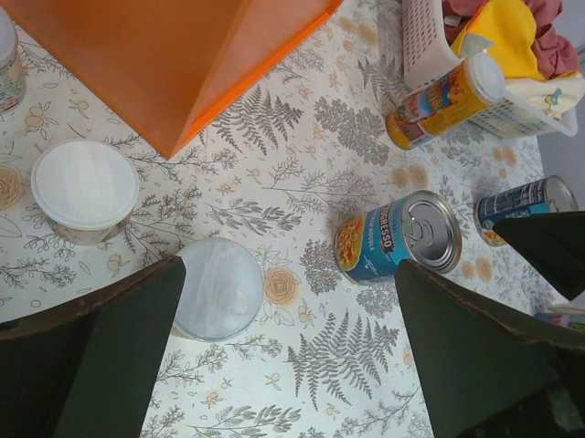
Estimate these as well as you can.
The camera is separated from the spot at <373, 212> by 0.383 m.
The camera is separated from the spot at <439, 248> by 0.354 m.
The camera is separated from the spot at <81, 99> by 0.324 m.
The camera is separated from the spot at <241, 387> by 0.331 m.
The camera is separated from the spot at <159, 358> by 0.128 m.
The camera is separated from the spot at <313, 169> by 0.436 m.
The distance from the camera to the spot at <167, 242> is 0.331 m.
